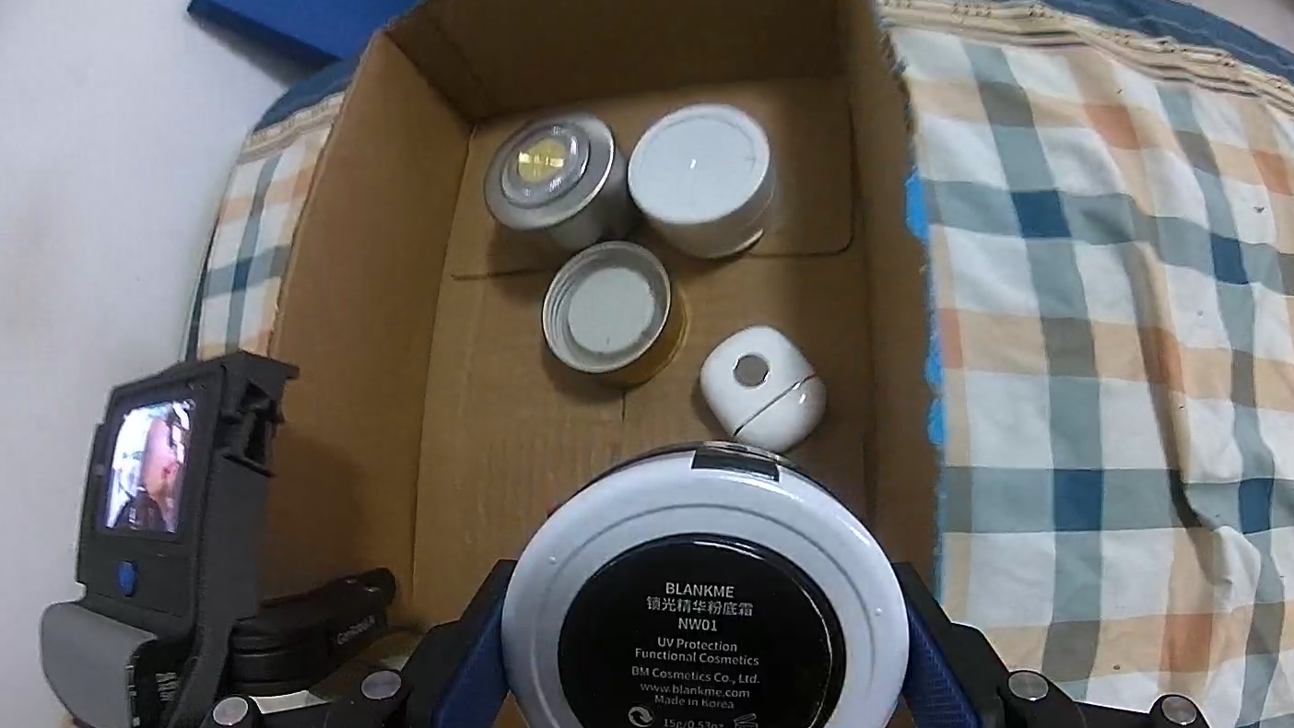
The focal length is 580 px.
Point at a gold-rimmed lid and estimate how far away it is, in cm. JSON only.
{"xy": [605, 306], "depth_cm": 25.5}
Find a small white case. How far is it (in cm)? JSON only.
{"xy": [762, 389], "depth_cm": 23.4}
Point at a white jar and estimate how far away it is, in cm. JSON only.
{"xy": [702, 177], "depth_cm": 23.5}
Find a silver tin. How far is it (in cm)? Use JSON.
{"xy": [555, 182], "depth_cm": 23.5}
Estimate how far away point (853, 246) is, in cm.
25.7
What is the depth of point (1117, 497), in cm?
21.8
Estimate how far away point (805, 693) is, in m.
0.088
